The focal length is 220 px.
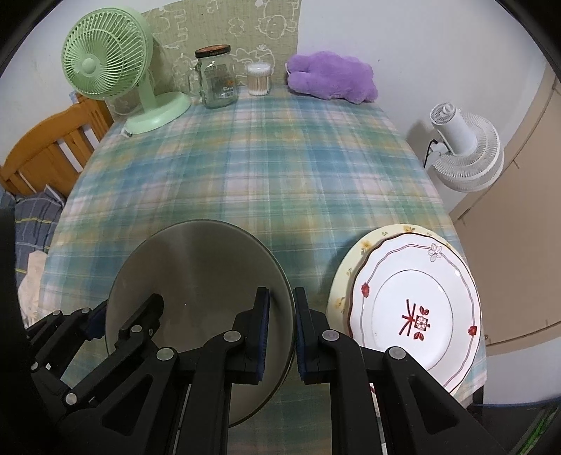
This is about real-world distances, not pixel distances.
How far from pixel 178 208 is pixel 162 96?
38.5 cm

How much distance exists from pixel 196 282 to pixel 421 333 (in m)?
0.22

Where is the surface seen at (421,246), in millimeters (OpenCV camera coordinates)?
(155, 7, 198)

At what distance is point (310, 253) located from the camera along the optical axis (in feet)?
0.79

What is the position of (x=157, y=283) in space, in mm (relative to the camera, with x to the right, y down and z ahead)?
(-89, 32, 139)

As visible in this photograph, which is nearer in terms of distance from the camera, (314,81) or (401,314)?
(401,314)

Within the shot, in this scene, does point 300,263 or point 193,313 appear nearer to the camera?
point 193,313

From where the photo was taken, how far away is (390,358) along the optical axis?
62 mm

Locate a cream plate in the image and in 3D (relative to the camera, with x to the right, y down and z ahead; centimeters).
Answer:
(354, 256), at (7.2, 1.6, 19.8)

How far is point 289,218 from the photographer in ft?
0.86

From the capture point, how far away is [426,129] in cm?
58.3

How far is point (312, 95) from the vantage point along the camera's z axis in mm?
433

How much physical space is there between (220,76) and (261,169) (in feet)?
0.79

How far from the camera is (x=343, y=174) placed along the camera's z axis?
0.996 ft

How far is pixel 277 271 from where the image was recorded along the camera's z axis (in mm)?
116

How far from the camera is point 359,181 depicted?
29.8 cm

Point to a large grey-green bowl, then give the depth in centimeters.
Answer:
(196, 270), 14.9 centimeters

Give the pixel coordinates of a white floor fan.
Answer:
(463, 151)

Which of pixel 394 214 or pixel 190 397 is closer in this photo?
pixel 190 397

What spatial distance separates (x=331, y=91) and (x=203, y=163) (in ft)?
1.12
